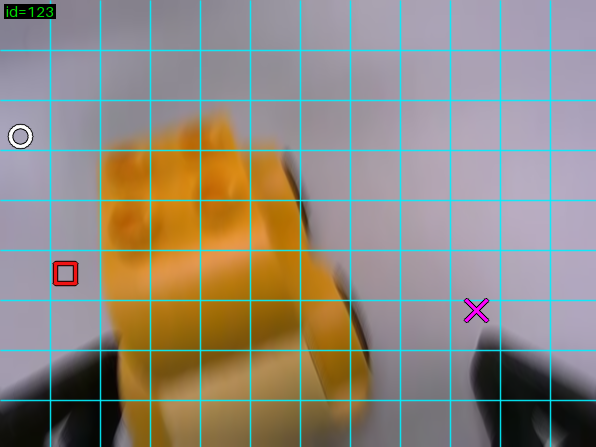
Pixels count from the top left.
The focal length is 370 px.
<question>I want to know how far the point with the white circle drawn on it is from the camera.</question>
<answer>190 mm</answer>
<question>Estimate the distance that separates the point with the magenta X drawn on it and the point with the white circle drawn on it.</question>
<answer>228 mm</answer>
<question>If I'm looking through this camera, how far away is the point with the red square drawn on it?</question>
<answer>140 mm</answer>
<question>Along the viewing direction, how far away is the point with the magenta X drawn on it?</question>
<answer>115 mm</answer>
